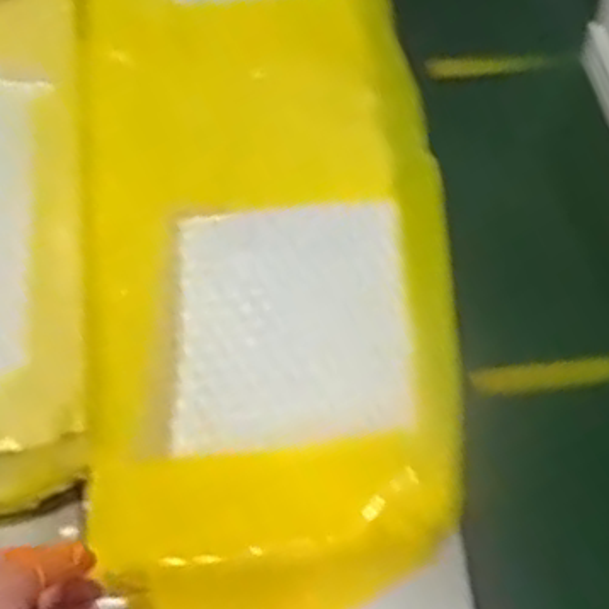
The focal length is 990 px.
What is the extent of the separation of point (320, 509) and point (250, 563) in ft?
0.191

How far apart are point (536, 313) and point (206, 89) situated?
14.08 inches

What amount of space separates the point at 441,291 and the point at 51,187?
0.331m

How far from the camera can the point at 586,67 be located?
3.142 ft

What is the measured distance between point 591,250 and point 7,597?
1.974ft

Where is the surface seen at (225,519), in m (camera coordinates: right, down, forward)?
(-0.052, 0.143, 0.661)

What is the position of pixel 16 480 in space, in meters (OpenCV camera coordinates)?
(-0.204, 0.128, 0.739)

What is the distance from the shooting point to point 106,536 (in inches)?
26.24

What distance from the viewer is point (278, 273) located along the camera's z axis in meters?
0.824

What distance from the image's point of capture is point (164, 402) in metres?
0.760

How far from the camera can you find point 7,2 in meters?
0.982

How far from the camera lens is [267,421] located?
75.0cm

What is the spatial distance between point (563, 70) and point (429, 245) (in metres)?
0.278

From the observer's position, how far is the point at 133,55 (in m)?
0.933

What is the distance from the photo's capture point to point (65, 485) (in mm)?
745

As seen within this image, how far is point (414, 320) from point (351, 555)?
0.657 ft

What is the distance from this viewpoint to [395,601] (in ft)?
2.330

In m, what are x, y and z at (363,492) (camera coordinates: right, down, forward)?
(0.040, 0.128, 0.668)
